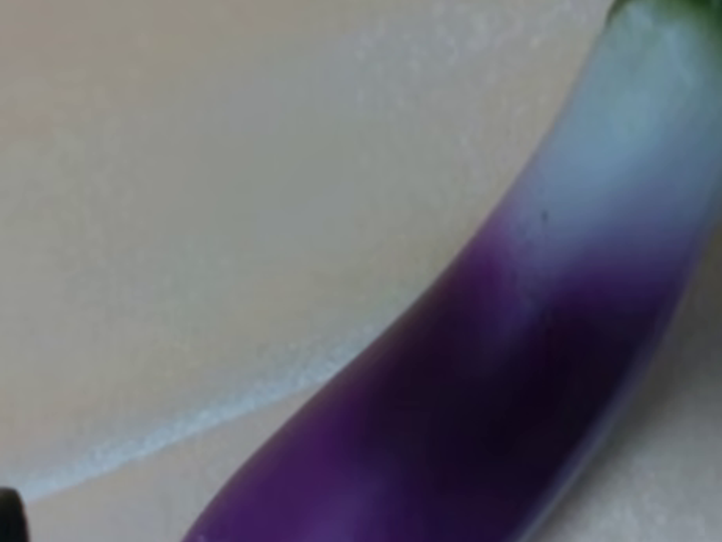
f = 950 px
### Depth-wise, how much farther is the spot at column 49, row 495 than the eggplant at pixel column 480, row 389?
My estimate is 0.072 m.

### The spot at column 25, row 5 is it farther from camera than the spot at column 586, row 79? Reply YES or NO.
YES.

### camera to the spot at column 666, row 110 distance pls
Roughly 0.161 m from the viewpoint.

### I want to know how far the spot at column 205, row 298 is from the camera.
Somewhere near 0.217 m.

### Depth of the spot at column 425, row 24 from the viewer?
Approximately 0.198 m.

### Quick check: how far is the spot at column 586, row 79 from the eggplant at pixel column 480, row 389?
They're about 0.059 m apart.

